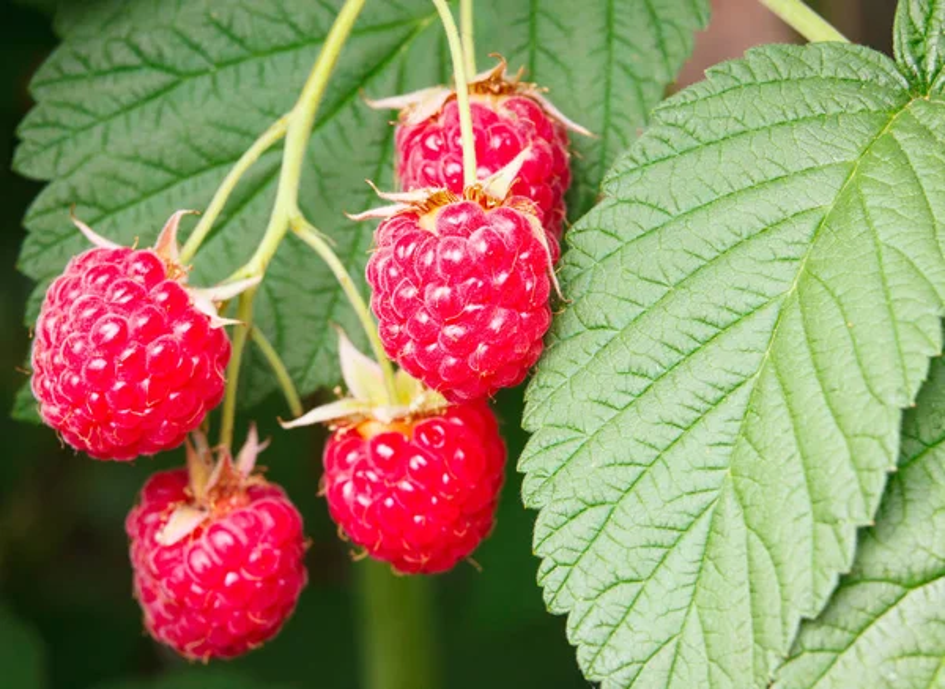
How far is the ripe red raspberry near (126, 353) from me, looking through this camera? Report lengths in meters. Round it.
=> 0.18 meters.
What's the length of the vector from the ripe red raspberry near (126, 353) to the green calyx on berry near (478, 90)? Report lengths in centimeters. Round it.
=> 5 centimeters.
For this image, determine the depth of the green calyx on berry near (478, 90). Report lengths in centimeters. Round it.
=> 19 centimeters.
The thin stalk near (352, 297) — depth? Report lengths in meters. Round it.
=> 0.19 meters.
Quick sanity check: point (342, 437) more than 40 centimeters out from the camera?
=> No.
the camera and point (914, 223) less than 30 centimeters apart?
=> Yes.
